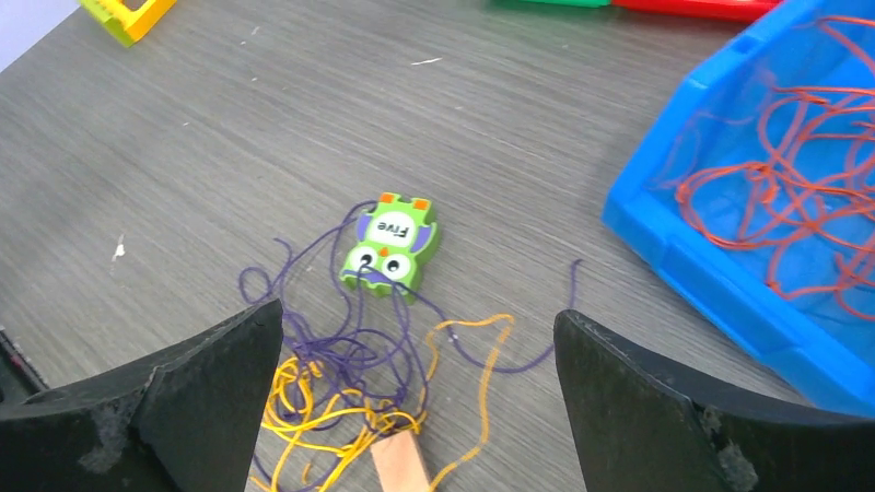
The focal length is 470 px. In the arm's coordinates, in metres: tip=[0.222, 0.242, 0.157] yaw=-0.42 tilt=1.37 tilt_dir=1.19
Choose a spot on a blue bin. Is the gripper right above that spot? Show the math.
Blue bin: at (803, 338)
Where the gripper would land: (469, 405)
Gap right in the image: about 0.155 m
Gap up in the image: about 0.012 m
Image right, in the arm's axes = (cos(yaw), sin(yaw)) = (cos(-0.42), sin(-0.42)) = (0.913, -0.408)
Image up, in the arm's axes = (-sin(yaw), cos(yaw)) = (0.408, 0.913)
Move = gap right * image right + gap up * image up = 0.155 * (0.913, -0.408) + 0.012 * (0.408, 0.913) = (0.146, -0.052) m
New position = tip + move = (0.222, 0.242) + (0.146, -0.052) = (0.368, 0.190) m
Length of the move = sqrt(0.146^2 + (-0.052)^2) = 0.155 m
Lined up (within 0.02 m)? 0.155 >= 0.02, so no
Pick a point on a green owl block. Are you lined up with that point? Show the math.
Green owl block: at (397, 229)
Where the gripper would land: (469, 405)
Gap right in the image: about -0.040 m
Gap up in the image: about 0.110 m
Image right, in the arm's axes = (cos(yaw), sin(yaw)) = (cos(-0.42), sin(-0.42)) = (0.913, -0.408)
Image up, in the arm's axes = (-sin(yaw), cos(yaw)) = (0.408, 0.913)
Move = gap right * image right + gap up * image up = -0.040 * (0.913, -0.408) + 0.110 * (0.408, 0.913) = (0.008, 0.117) m
New position = tip + move = (0.222, 0.242) + (0.008, 0.117) = (0.230, 0.359) m
Length of the move = sqrt(0.008^2 + 0.117^2) = 0.117 m
Lined up (within 0.02 m)? 0.117 >= 0.02, so no
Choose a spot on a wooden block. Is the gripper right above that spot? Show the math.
Wooden block: at (400, 472)
Where the gripper would land: (469, 405)
Gap right in the image: about -0.037 m
Gap up in the image: about -0.037 m
Image right, in the arm's axes = (cos(yaw), sin(yaw)) = (cos(-0.42), sin(-0.42)) = (0.913, -0.408)
Image up, in the arm's axes = (-sin(yaw), cos(yaw)) = (0.408, 0.913)
Move = gap right * image right + gap up * image up = -0.037 * (0.913, -0.408) + (-0.037) * (0.408, 0.913) = (-0.049, -0.019) m
New position = tip + move = (0.222, 0.242) + (-0.049, -0.019) = (0.173, 0.223) m
Length of the move = sqrt((-0.049)^2 + (-0.019)^2) = 0.053 m
Lined up (within 0.02 m)? 0.053 >= 0.02, so no
